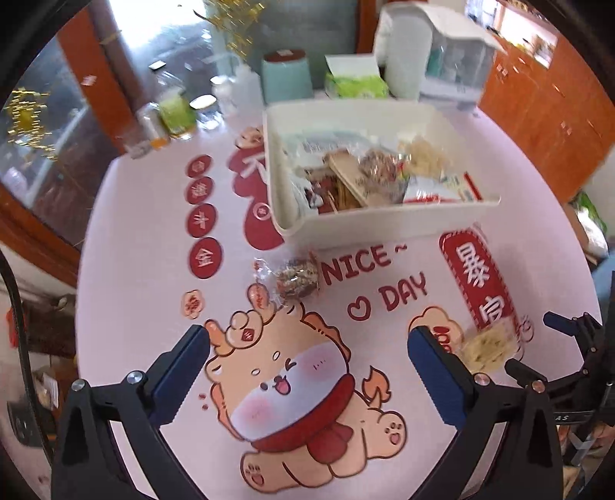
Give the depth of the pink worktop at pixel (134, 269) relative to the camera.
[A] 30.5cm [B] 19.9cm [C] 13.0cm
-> A
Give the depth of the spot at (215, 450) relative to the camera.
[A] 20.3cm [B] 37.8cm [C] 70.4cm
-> A
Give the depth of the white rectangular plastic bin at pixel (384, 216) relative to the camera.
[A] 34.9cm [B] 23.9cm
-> B
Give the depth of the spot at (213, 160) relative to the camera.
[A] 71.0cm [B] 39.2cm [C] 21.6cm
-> B
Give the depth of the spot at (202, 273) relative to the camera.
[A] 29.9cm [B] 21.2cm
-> A
